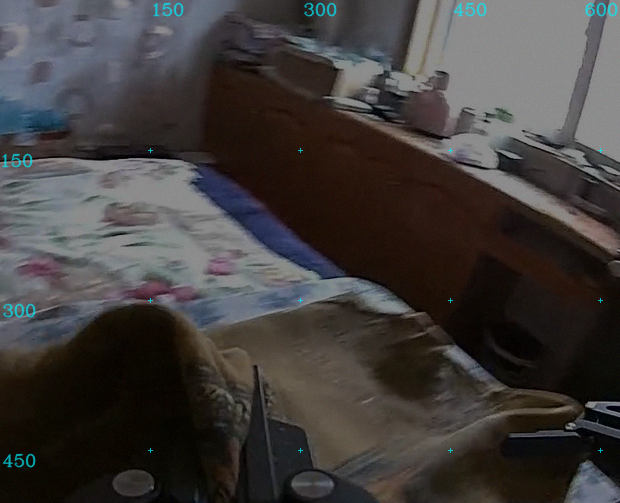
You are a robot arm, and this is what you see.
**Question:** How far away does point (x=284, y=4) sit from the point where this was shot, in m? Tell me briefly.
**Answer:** The image puts point (x=284, y=4) at a depth of 2.36 metres.

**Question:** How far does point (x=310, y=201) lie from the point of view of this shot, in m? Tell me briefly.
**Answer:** Point (x=310, y=201) sits 1.95 metres from the camera.

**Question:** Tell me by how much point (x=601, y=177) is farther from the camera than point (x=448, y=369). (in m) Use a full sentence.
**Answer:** The front-to-back separation from point (x=448, y=369) back to point (x=601, y=177) is 1.06 metres.

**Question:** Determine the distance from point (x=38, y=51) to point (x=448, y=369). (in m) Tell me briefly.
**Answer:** As the crow flies, point (x=38, y=51) to point (x=448, y=369) is 1.91 metres.

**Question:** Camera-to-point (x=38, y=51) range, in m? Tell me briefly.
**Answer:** The range from the camera to point (x=38, y=51) is 1.71 metres.

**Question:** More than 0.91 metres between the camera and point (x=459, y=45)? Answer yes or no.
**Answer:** Yes

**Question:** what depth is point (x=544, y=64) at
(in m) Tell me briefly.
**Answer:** The camera depth at point (x=544, y=64) is 1.72 metres.

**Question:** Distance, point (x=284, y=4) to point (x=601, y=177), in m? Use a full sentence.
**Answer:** Point (x=601, y=177) lies at a distance from point (x=284, y=4) of about 1.66 metres.

